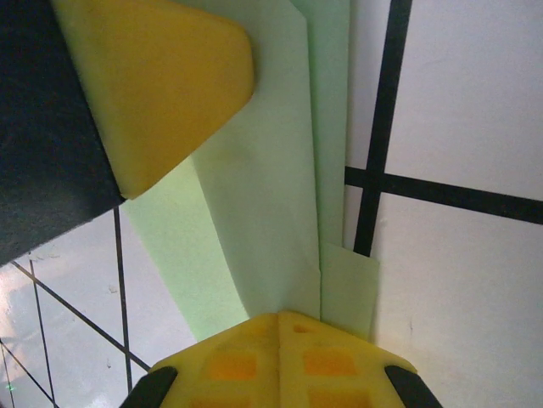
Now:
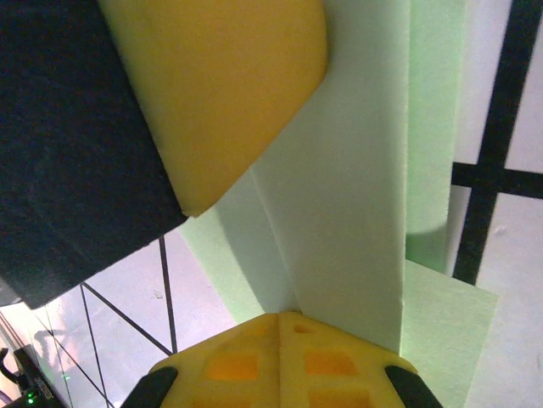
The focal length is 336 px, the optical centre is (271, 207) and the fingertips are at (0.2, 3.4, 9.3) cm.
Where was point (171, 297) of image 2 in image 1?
[125, 291]
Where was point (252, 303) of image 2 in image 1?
[195, 292]
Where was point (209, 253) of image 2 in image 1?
[158, 246]
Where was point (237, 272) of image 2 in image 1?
[182, 264]
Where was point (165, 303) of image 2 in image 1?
[119, 297]
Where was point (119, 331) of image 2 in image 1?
[72, 330]
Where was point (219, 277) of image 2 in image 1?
[166, 268]
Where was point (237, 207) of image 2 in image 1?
[180, 202]
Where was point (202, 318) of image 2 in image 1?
[152, 310]
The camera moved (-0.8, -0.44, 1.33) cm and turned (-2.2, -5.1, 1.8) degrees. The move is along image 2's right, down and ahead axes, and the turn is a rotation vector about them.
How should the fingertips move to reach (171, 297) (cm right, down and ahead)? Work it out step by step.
Match in image 1: (125, 291)
Lens distortion: small
Without the rotation = (125, 291) rotated by (2.2, 5.1, -1.8) degrees = (163, 279)
Parallax in y = 279 − 297 = -18 px
Pixels from centre = 279 − 207 = 72 px
Depth = (focal length × move down − pixels from centre × move ahead) / parallax = (336 × (-0.44) − 72 × 1.33) / (-18) = (-147.84 − 95.76) / (-18) = -243.6 / (-18) = 13.5 cm
Right of the camera = (x − centre x) × depth / focal length = (171 − 271) × 13.5 / 336 = -4.0 cm
Down from the camera = (y − centre y) × depth / focal length = (297 − 207) × 13.5 / 336 = 3.6 cm
From the fingertips = (right, down, depth) − fingertips = (-4.0, 3.6, 13.5) − (0.2, 3.4, 9.3) = (-4.2, 0.2, 4.2) cm
Would closing now pinch that exact spot? no
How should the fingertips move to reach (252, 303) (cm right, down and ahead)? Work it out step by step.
Match in image 1: (195, 292)
Lens distortion: small
Without the rotation = (195, 292) rotated by (2.2, 5.1, -1.8) degrees = (229, 279)
Parallax in y = 279 − 303 = -24 px
Pixels from centre = 279 − 207 = 72 px
Depth = (focal length × move down − pixels from centre × move ahead) / parallax = (336 × (-0.44) − 72 × 1.33) / (-24) = (-147.84 − 95.76) / (-24) = -243.6 / (-24) = 10.2 cm
Right of the camera = (x − centre x) × depth / focal length = (252 − 271) × 10.2 / 336 = -0.6 cm
Down from the camera = (y − centre y) × depth / focal length = (303 − 207) × 10.2 / 336 = 2.9 cm
From the fingertips = (right, down, depth) − fingertips = (-0.6, 2.9, 10.2) − (0.2, 3.4, 9.3) = (-0.8, -0.5, 0.9) cm
Would closing now pinch that exact spot? maybe
